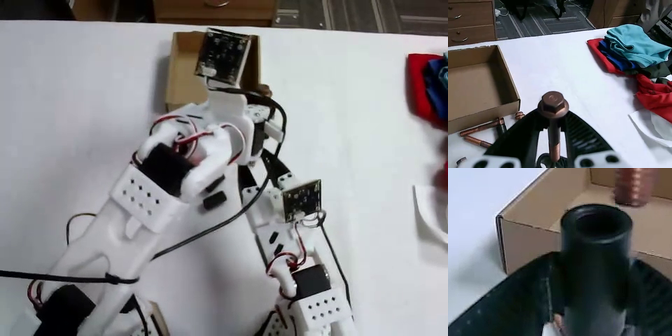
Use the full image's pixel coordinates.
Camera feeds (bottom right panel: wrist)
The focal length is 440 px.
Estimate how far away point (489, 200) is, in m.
0.425
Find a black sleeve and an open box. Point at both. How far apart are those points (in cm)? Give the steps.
Black sleeve: pixel (597, 277), depth ≈ 12.1 cm
Open box: pixel (530, 234), depth ≈ 30.3 cm
Offset in the image plane ≈ 5.1 cm
Depth offset = 30.3 − 12.1 = 18.2 cm
Total distance = √(offset in the image plane² + depth offset²) = √(5.1² + 18.2²) = 18.9 cm
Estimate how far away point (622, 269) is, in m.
0.124
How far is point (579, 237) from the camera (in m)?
0.117
